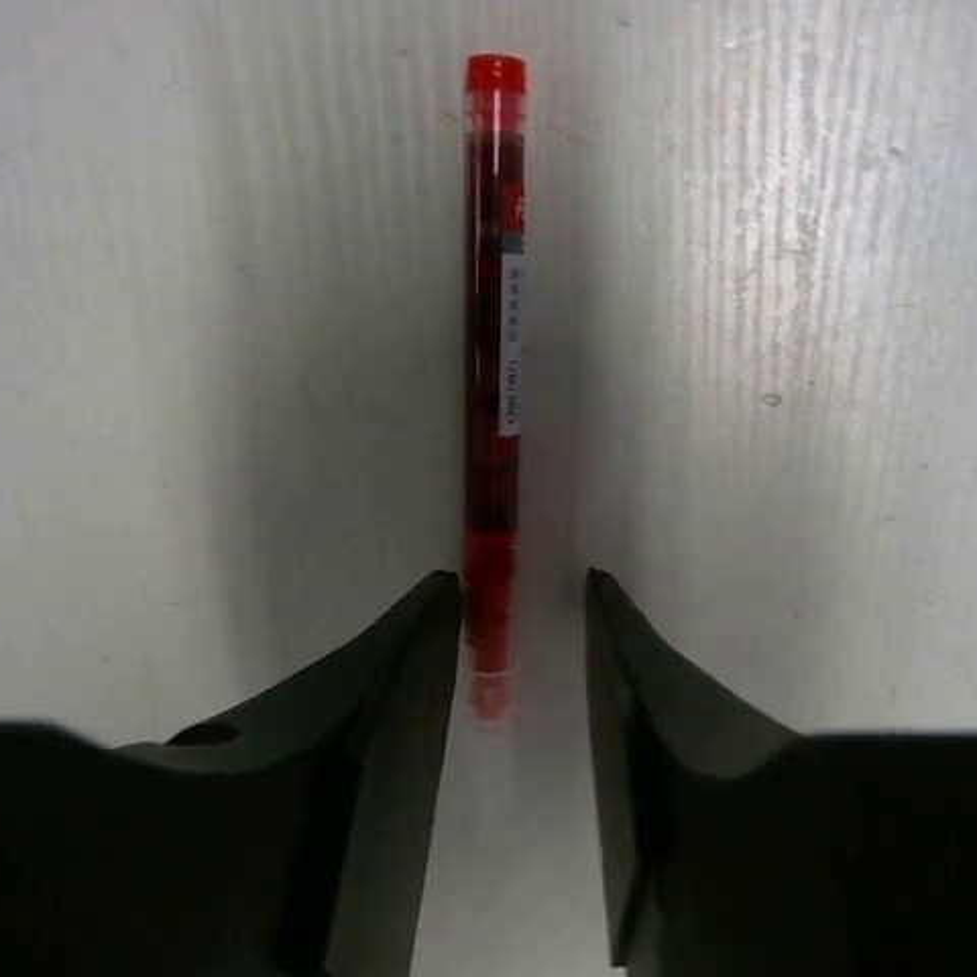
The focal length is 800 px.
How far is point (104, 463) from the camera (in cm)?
15.1
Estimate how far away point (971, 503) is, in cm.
14.1
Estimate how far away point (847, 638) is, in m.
0.15
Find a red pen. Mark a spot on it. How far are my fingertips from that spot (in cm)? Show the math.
Where the fingertips would meet: pixel (520, 589), depth ≈ 14.9 cm
Red pen: pixel (497, 76), depth ≈ 12.2 cm
Forward = object depth - fingertip depth = 12.2 - 14.9 = -2.7 cm
Right of the fingertips ≈ -0.2 cm
Down from the fingertips ≈ -8.2 cm
Total distance = √(forward² + right² + down²) = √((-2.7)² + (-0.2)² + (-8.2)²) = 8.6 cm
